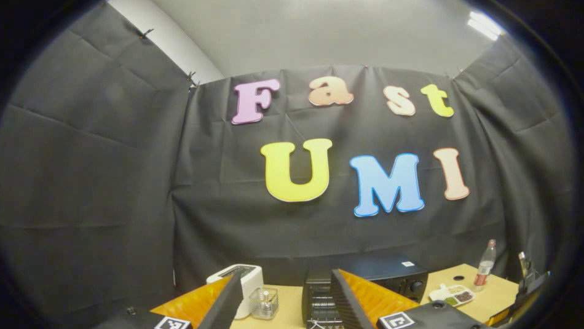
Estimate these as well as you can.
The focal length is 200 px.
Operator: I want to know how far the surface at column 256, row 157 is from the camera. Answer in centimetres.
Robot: 98.7 cm.
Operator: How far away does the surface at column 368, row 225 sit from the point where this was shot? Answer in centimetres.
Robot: 79.5 cm.
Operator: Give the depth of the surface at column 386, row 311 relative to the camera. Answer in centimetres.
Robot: 6.7 cm.
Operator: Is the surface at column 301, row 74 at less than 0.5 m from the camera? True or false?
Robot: False.
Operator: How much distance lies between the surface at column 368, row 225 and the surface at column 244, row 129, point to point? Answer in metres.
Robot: 0.854 m.
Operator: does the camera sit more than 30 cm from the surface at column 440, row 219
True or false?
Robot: True.
